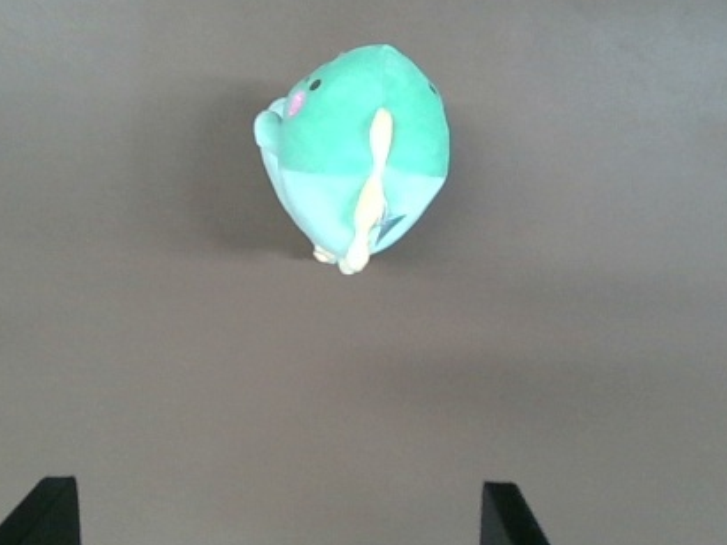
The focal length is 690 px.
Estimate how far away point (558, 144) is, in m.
0.569
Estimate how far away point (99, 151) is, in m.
0.537
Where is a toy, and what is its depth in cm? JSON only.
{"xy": [354, 158], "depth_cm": 37.9}
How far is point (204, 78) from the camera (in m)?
0.534
